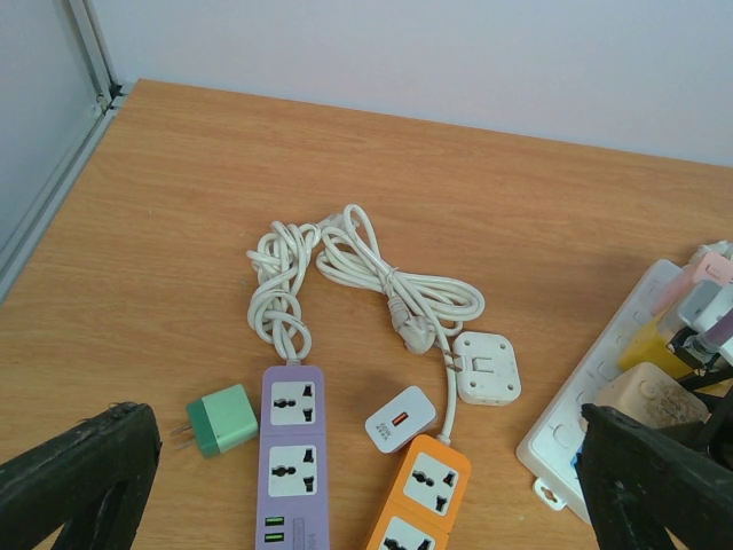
Prompt: how far ahead along the gripper direction is the orange strip seen at (431, 482)
Response: The orange strip seen at (431, 482): 0.160 m.

Prompt: am i left of the orange strip seen at (431, 482)
True or false?
Response: true

Prompt: Given the gripper's current pointing direction, how far ahead of the fingertips is the white square adapter?
Response: 0.258 m or so.

Prompt: Quick one: fingertip distance to the green charger seen at (220, 419)?
Response: Looks like 0.274 m.

Prompt: How far forward, along the gripper's axis, is the purple strip seen at (292, 441) from the tips of the jaws?
Response: Something like 0.171 m.

Prompt: Aligning with the purple strip seen at (292, 441). Lateral correction? Vertical correction?
Response: Move 0.055 m to the left and 0.185 m down.

Prompt: How far across, left or right, is the small white charger seen at (401, 417) from the jaws?
Response: 0.025 m to the right to line up with the small white charger seen at (401, 417).

Prompt: Based on this wrist cam shot, is the white square adapter left of where the TCP is now? True or false?
Response: false

